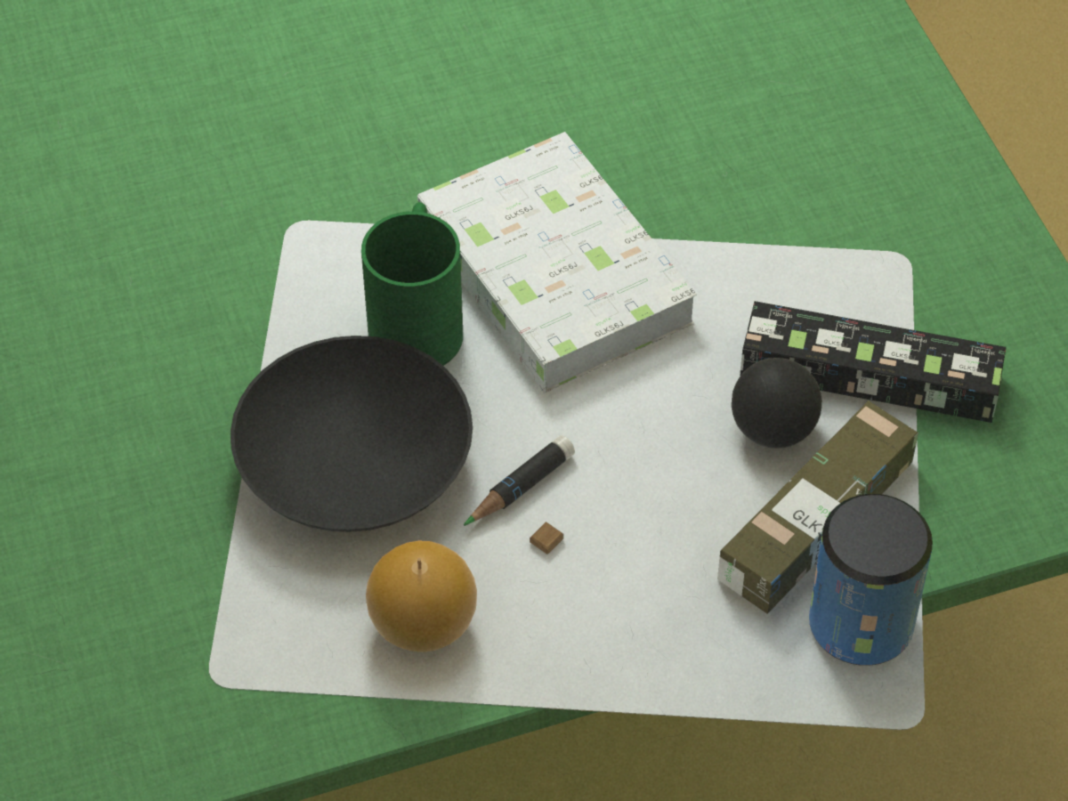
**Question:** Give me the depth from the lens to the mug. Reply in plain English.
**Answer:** Judging by eye, the mug is 1.83 m from the camera.

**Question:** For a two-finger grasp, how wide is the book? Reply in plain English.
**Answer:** The book is approximately 0.14 m in width.

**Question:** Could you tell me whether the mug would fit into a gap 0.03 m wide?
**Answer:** no

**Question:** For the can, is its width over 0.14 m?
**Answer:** no

